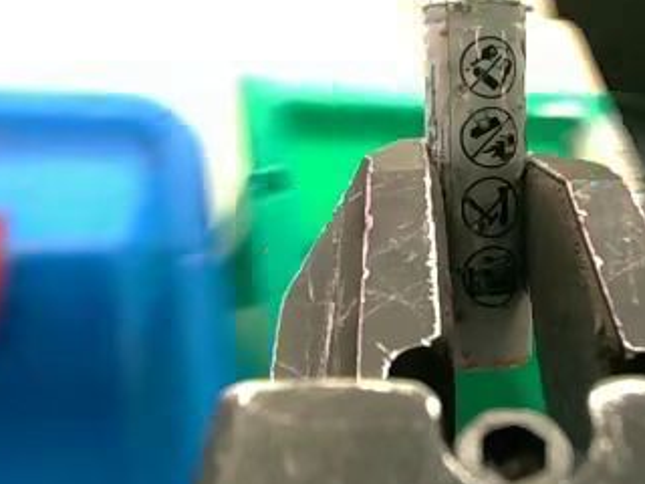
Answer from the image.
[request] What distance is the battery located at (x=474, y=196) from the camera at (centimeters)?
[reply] Around 9.3 centimeters
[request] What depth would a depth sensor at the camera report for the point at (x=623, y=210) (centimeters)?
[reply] Around 7.7 centimeters
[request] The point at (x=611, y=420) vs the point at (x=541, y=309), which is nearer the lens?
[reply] The point at (x=611, y=420)
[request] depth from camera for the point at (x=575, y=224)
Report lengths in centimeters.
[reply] Around 7.4 centimeters
